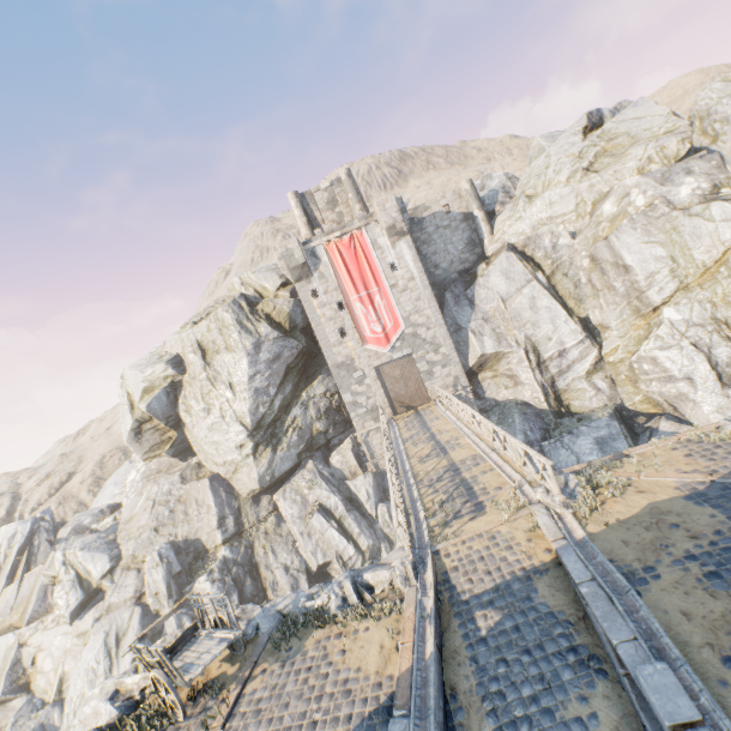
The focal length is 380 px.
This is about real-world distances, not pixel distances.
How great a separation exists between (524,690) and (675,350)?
1982cm

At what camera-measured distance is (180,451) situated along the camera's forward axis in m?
32.3

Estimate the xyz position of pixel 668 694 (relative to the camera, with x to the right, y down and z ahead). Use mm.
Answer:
(3751, 4072, 4653)

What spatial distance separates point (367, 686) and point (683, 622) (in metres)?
5.53

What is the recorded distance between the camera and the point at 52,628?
1028 inches

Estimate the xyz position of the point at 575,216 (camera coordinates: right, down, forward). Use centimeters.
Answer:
(1439, -1020, 2606)

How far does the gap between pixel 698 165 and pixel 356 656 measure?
27.3 m

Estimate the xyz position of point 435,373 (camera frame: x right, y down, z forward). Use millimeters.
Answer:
(5197, 564, 28227)

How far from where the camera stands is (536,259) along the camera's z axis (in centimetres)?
2759

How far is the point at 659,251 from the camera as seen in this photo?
814 inches

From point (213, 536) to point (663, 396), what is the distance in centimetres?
2961

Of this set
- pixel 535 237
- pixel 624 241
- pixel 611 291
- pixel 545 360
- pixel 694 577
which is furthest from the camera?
pixel 535 237

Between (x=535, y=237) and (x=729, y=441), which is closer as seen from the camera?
(x=729, y=441)

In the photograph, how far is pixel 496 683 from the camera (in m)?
6.86

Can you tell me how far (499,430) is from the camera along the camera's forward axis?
13459mm

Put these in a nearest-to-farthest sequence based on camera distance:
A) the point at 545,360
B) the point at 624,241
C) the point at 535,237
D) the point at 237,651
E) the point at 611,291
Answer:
the point at 237,651, the point at 624,241, the point at 611,291, the point at 545,360, the point at 535,237

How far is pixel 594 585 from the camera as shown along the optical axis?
7.11 meters

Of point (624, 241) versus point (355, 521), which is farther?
point (355, 521)

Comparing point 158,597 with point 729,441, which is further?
point 158,597

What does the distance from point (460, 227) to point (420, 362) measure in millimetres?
11582

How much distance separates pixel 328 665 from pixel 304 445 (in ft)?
70.4

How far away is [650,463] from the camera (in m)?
10.3

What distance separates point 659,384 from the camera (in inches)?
813
